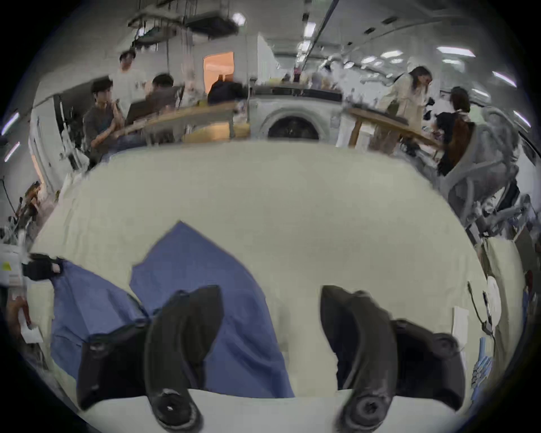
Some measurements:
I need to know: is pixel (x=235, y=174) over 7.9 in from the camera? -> Yes.
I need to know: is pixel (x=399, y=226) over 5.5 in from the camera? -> Yes.
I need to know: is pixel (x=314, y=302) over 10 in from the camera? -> No.
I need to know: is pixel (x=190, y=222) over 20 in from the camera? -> No.
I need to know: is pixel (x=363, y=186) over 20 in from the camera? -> No.
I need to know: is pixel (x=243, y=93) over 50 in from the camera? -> No.
